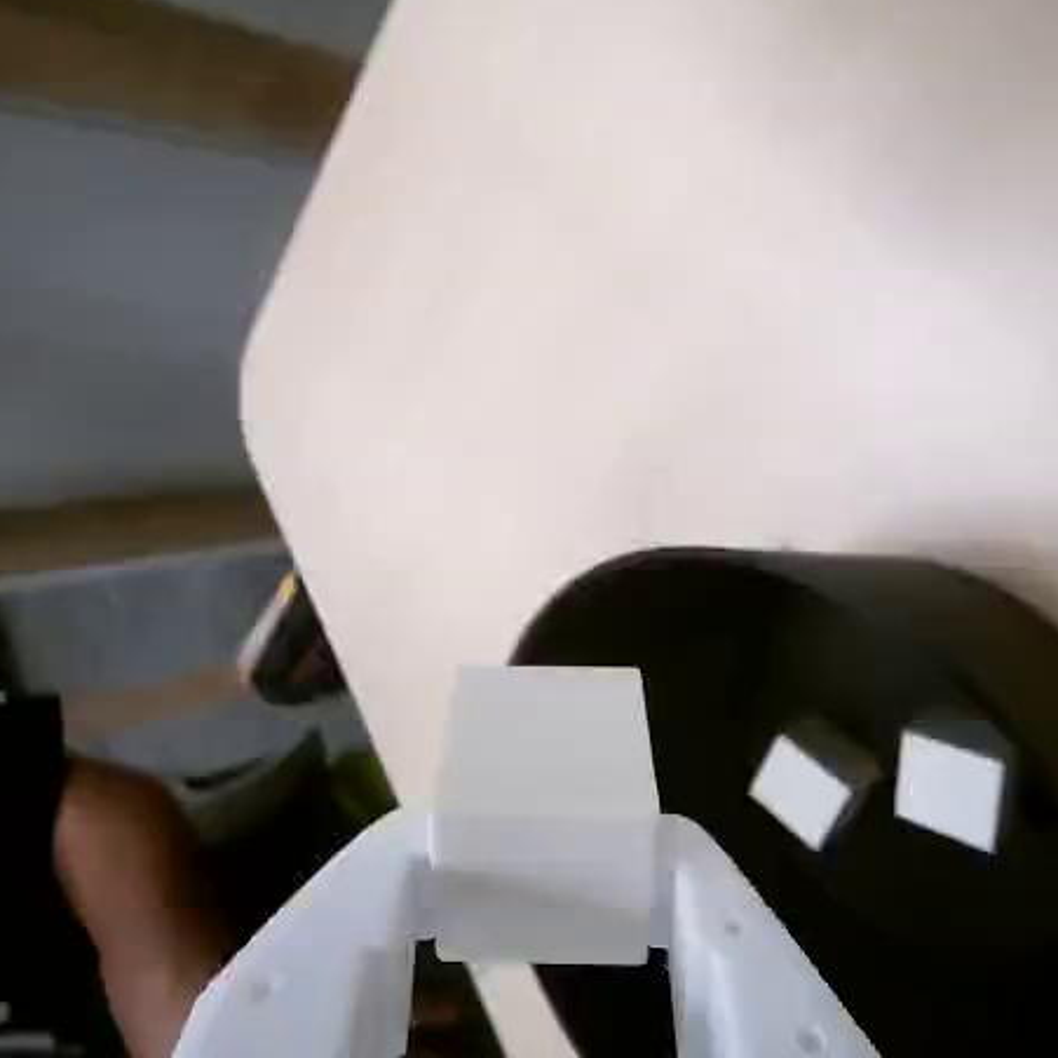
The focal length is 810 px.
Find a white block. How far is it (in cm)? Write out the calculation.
Pixel: (815, 775)
Edge pixels: (778, 819), (844, 737)
Size in the image = sqrt((844 - 778)^2 + (819 - 737)^2) = 105 px
Real size ≈ 3.0 cm
Distance from the camera = focal length * real size / size in the image = 810 * 3.0 / 105 = 23.1 cm
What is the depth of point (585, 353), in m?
0.28
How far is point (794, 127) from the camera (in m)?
0.23
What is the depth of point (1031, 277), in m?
0.19
